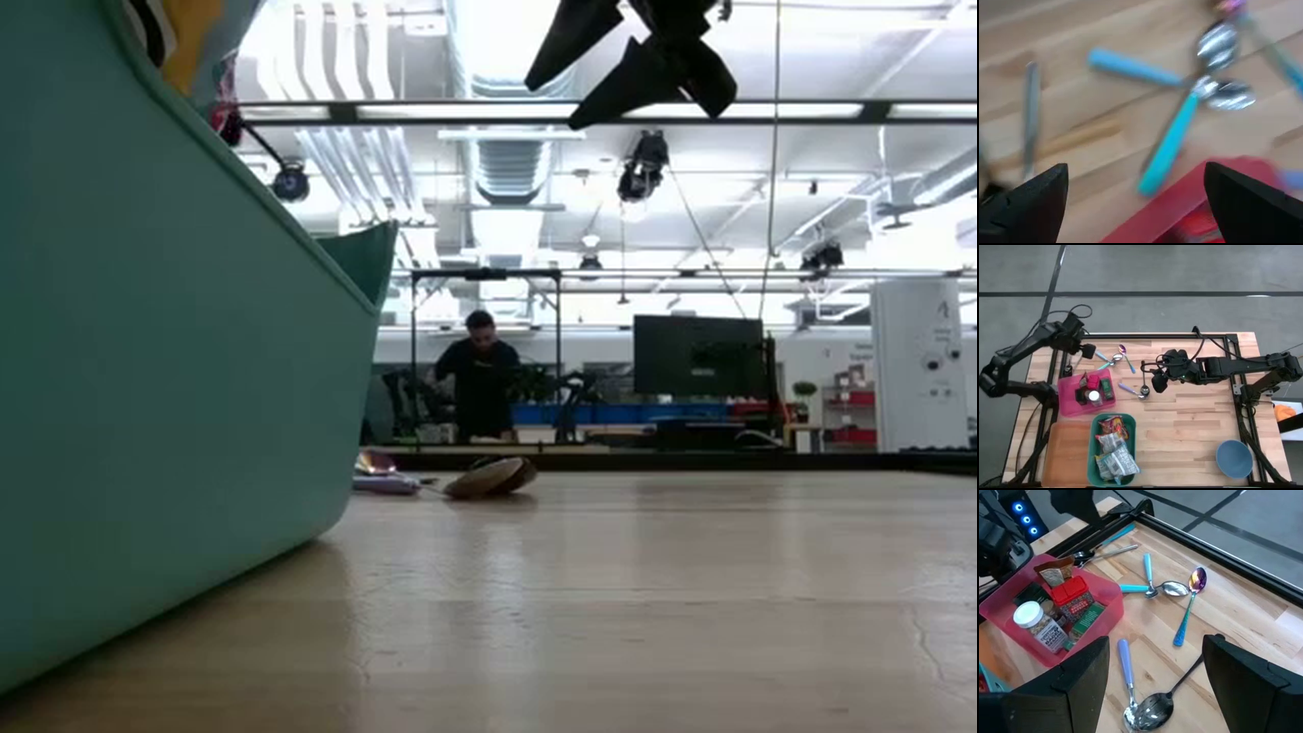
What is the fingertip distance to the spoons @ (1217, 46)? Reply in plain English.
19.0 cm, roughly.
